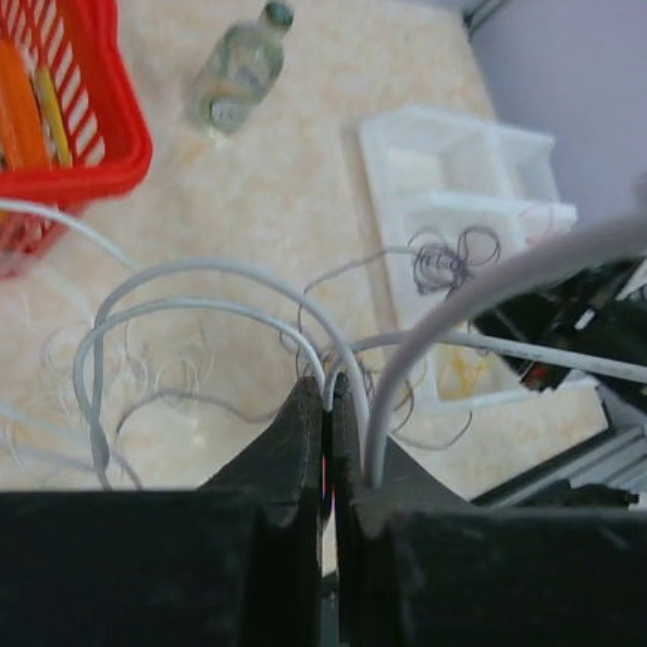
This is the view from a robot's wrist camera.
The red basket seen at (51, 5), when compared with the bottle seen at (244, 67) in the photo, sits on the left.
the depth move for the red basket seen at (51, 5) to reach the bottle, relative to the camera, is farther
